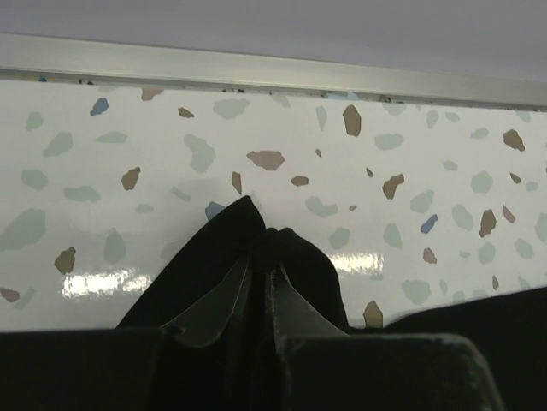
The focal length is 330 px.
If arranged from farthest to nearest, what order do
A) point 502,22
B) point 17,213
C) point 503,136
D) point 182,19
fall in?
point 503,136, point 502,22, point 182,19, point 17,213

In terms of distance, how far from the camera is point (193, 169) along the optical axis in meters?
0.177

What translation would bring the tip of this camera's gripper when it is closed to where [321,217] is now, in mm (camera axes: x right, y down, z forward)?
(32, -19, 42)

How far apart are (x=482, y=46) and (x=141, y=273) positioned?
24.9cm

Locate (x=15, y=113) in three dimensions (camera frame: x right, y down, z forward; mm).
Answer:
(-128, -46, 160)

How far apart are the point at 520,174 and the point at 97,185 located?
27.0 centimetres

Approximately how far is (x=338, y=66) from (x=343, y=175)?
7.0 cm

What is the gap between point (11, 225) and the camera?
15.1cm

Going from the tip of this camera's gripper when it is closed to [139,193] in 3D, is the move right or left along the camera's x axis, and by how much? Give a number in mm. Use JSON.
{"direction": "left", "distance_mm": 62}

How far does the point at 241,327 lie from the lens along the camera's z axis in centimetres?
7.6

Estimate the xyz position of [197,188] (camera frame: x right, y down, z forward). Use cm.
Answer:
(-4.3, -1.0, 17.5)

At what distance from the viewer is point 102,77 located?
17.4 cm

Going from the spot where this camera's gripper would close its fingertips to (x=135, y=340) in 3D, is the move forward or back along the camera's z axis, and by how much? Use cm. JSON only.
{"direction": "back", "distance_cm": 11.5}

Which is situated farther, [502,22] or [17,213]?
[502,22]

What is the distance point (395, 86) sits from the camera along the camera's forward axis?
8.58 inches

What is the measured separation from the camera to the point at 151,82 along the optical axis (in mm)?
180

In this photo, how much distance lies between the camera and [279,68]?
0.651 feet

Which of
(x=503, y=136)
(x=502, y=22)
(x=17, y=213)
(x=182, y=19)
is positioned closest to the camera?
(x=17, y=213)

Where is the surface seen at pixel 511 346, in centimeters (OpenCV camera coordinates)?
(14.3, 8.5, 20.2)

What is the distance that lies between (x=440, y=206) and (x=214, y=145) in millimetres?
145

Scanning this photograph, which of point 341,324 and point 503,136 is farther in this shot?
point 503,136

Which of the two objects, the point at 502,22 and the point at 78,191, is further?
the point at 502,22

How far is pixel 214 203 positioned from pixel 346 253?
7.9 cm

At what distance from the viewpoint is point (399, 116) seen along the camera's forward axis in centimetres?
21.5

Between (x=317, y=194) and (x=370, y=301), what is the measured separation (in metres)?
0.068

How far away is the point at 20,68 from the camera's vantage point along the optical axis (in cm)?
16.4

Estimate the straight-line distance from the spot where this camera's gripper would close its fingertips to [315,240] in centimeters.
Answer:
4.9
